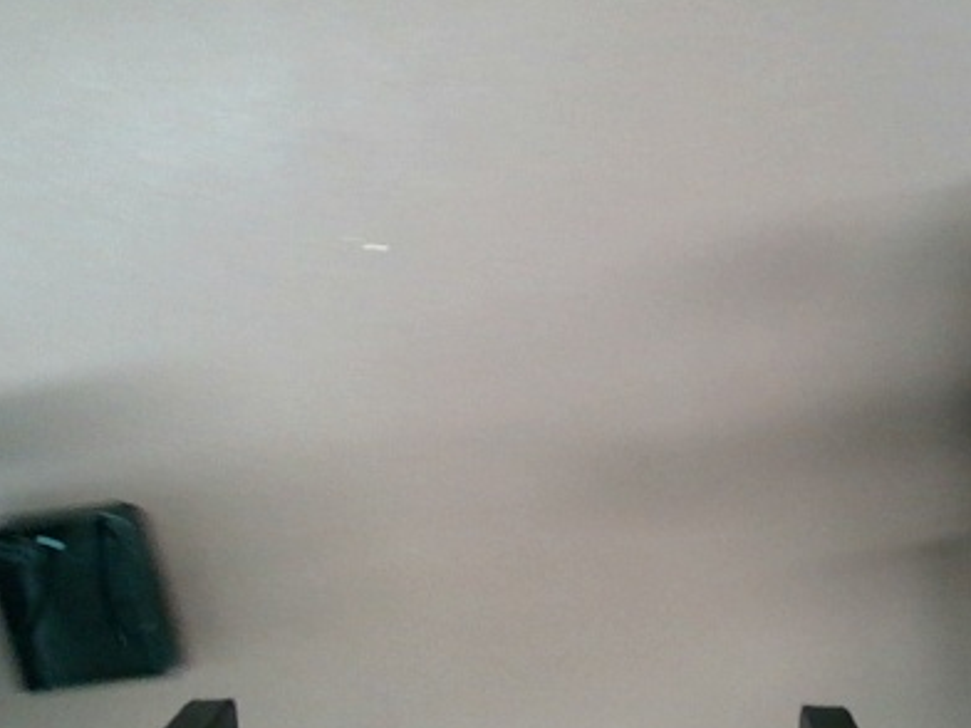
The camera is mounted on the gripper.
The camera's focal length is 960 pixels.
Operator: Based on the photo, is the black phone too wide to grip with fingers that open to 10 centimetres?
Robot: no
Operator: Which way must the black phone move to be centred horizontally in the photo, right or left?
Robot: right
